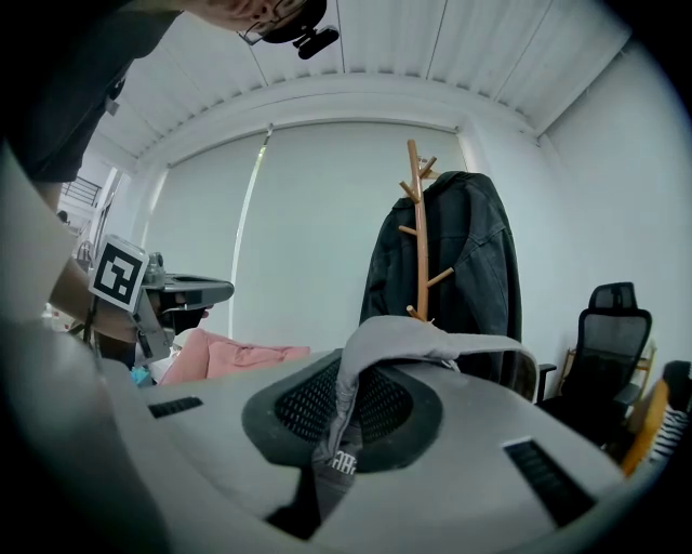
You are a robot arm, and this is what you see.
**What depth would a depth sensor at the camera report for the stand at pixel (x=420, y=238)? (Unit: centimetres) Tell me briefly.**
Somewhere near 51.5 centimeters.

**So how far away from us is the black jacket at pixel (x=476, y=249) in this picture? (Unit: centimetres) Tell me briefly.**
Maybe 31.8 centimeters.

**Could you estimate how far pixel (x=279, y=213) is from the camera? (Unit: centimetres) Answer in a sentence.**
I'd estimate 113.8 centimeters.

**Distance from the stand at pixel (x=420, y=238) to the black jacket at pixel (x=476, y=249)? (Unit: centimetres) Answer in a sentence.**
The distance is about 21.2 centimeters.

**What distance separates pixel (x=463, y=165) from the camera? (Unit: centimetres) Tell me briefly.**
Around 111.9 centimeters.

**What's the depth to pixel (x=226, y=237)? (Unit: centimetres) Tell me briefly.**
115.0 centimeters.

**Please compute the straight-line distance between pixel (x=226, y=237) and pixel (x=223, y=211). (Unit: centimetres) Tell me briefly.**
Around 26.9 centimeters, point to point.

**Measure the straight-line distance from pixel (x=217, y=167) to pixel (x=279, y=213). (Unit: centimetres) Tell me briefly.**
roughly 108.8 centimeters

